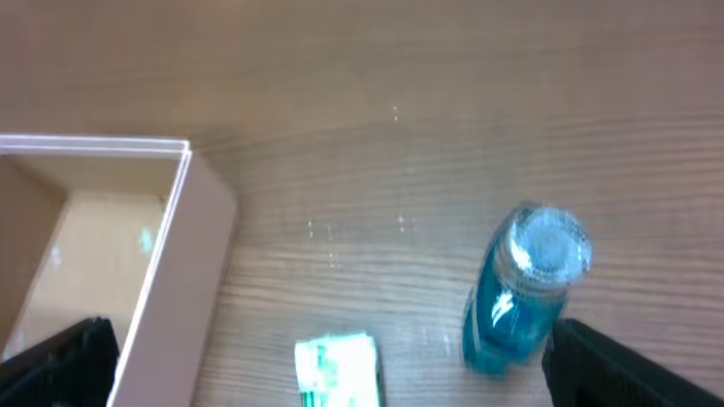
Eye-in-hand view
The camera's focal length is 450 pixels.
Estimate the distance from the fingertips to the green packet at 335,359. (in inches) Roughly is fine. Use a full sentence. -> Measured from the fingertips, the green packet at 335,359 is 9 in away.
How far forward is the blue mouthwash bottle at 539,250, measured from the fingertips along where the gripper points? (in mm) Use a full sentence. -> The along-axis distance from the fingertips to the blue mouthwash bottle at 539,250 works out to 72 mm.
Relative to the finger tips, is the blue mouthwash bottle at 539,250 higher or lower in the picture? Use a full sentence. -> The blue mouthwash bottle at 539,250 is higher in the picture.
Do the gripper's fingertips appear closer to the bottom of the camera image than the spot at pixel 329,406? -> No.
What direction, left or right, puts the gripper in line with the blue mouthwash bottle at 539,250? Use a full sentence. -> To grasp the blue mouthwash bottle at 539,250, the jaws have to slide right.
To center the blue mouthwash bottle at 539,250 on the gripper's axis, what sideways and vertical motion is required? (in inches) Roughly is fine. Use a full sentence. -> Aligning the claw with the blue mouthwash bottle at 539,250 in the end effector's frame takes 3 in right and 1 in down.
